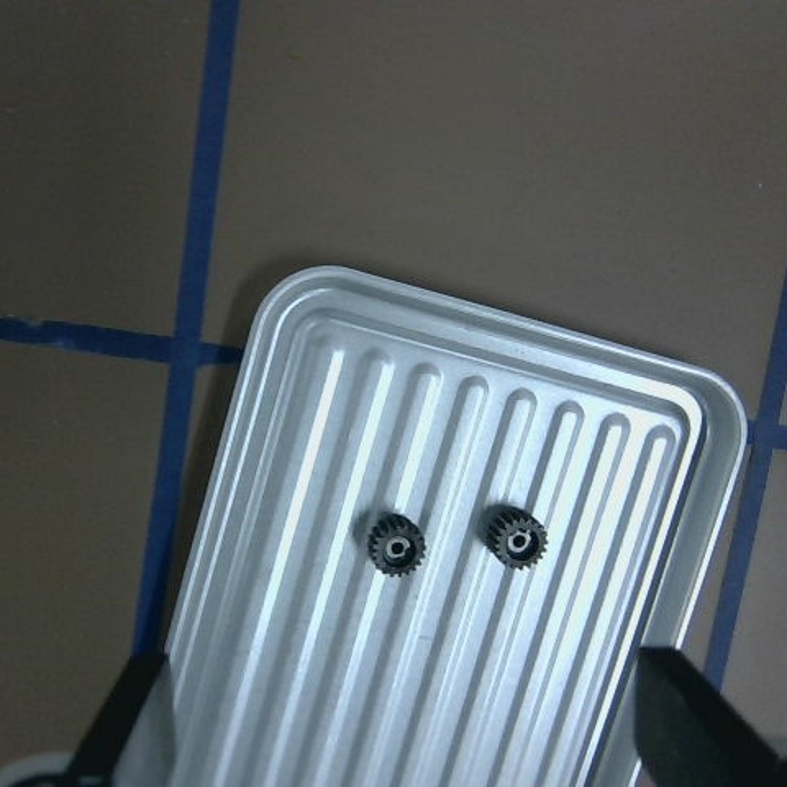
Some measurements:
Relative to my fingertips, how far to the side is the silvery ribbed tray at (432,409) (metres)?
right 0.023
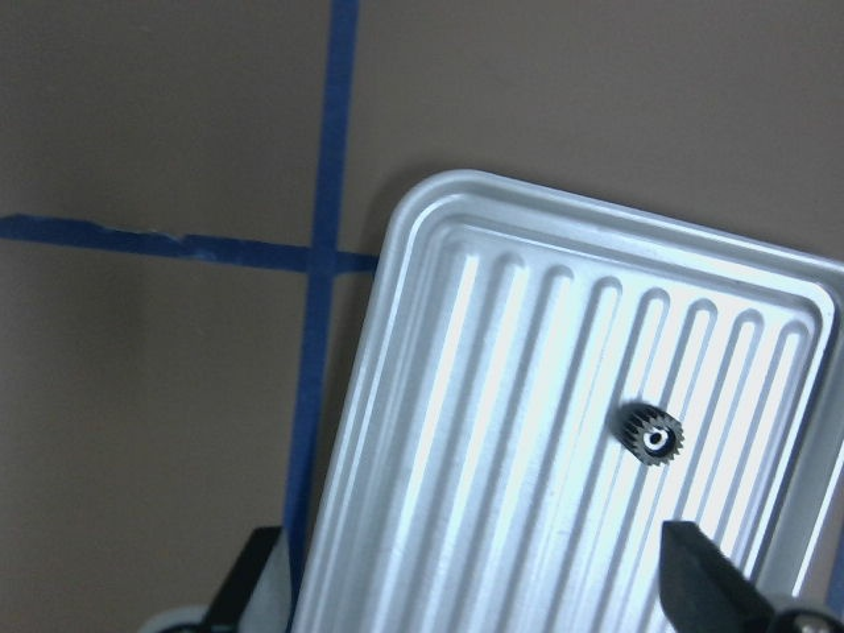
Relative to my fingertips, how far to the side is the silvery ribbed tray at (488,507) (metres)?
right 0.014
